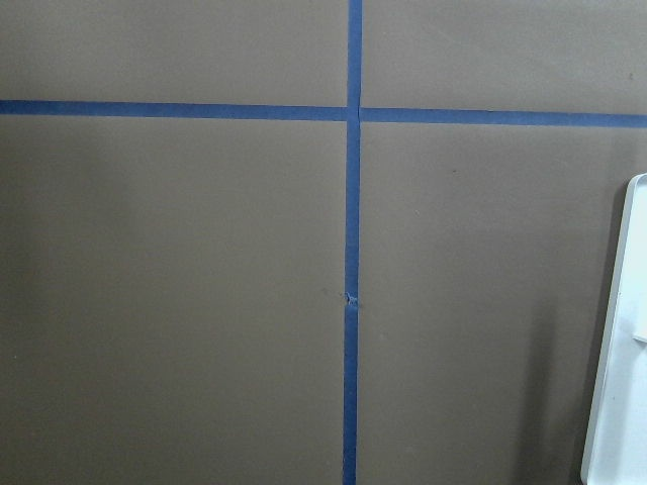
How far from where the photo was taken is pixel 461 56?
0.34 meters

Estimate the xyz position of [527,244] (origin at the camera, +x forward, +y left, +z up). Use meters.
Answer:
(0.345, -0.149, 0.001)

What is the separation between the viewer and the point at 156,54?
1.065 ft

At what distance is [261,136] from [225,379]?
17.5cm

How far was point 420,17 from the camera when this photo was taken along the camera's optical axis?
0.33 meters

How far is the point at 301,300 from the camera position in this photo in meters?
0.34

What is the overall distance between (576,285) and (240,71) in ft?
0.95

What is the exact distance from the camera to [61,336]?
33.0 centimetres

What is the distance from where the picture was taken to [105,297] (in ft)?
1.08

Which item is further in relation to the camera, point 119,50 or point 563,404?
point 563,404

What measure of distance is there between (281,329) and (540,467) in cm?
22.2

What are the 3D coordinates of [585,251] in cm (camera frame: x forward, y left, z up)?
(34.8, -19.4, -0.4)

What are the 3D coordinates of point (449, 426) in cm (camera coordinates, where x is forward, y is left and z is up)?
(34.8, -9.3, -13.5)

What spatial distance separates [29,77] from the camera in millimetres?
321

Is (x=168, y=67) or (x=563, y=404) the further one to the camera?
(x=563, y=404)

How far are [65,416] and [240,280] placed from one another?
157 millimetres

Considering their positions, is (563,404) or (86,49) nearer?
(86,49)

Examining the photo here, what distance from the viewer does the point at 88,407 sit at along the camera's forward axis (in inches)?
13.12

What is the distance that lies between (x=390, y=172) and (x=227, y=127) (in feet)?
0.39

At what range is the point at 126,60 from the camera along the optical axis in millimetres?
324

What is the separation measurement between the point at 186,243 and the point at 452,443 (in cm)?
24.4
